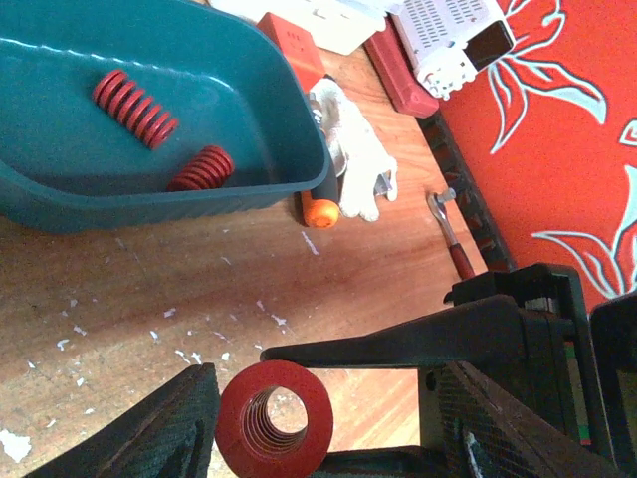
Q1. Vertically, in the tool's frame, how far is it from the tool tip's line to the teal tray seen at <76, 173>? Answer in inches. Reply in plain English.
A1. In the end effector frame, the vertical misalignment between the approach axis and the teal tray is 0.2 inches up.

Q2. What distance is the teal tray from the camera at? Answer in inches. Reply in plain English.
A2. Seen from the camera, the teal tray lies at a depth of 9.7 inches.

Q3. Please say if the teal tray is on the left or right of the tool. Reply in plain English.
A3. To center on the teal tray, the arm must translate left.

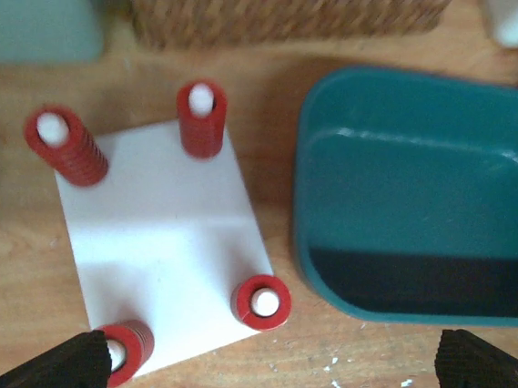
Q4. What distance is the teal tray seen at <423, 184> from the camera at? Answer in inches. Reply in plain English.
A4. Seen from the camera, the teal tray seen at <423, 184> lies at a depth of 11.5 inches.

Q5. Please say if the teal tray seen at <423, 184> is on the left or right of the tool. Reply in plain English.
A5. To center on the teal tray seen at <423, 184>, the arm must translate right.

